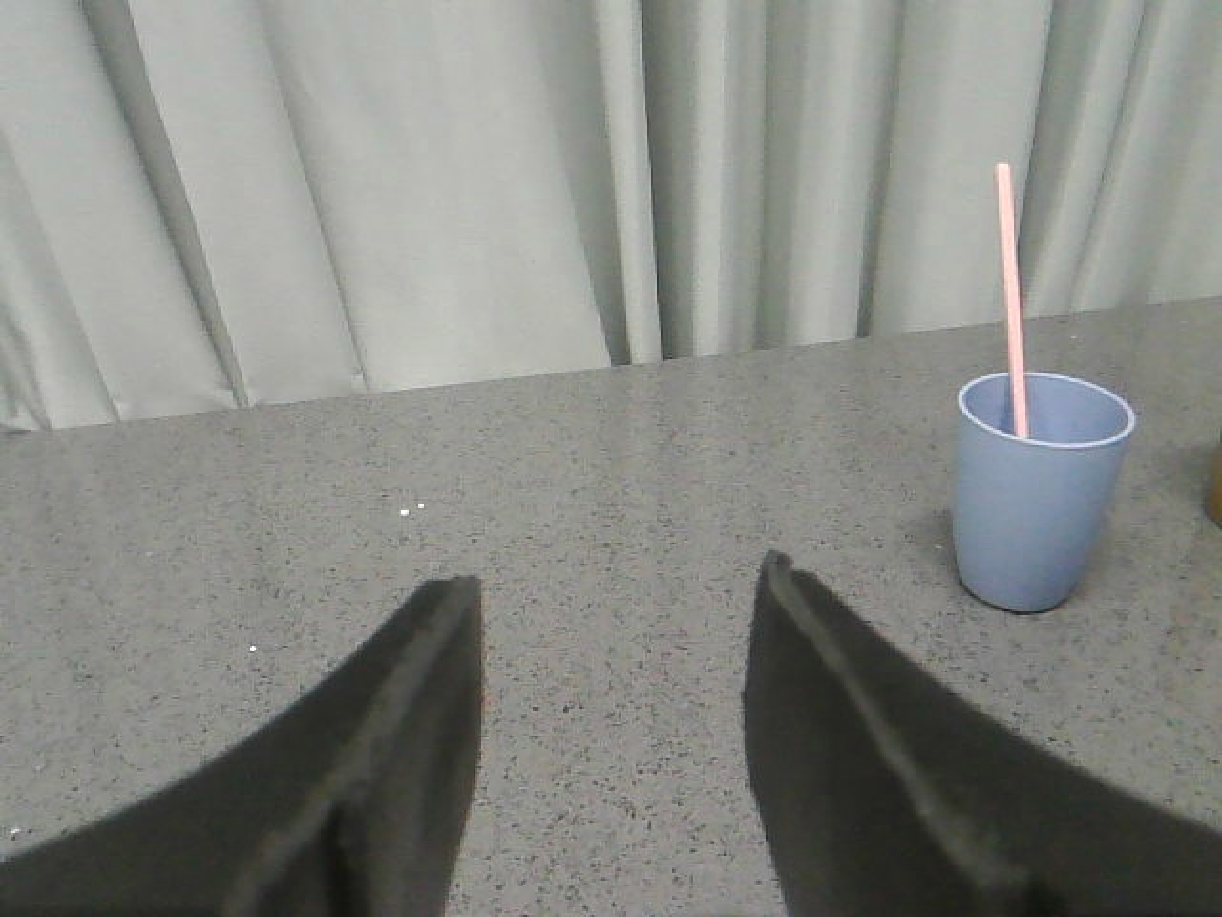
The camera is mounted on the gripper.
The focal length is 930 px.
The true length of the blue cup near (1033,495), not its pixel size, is 5 inches.
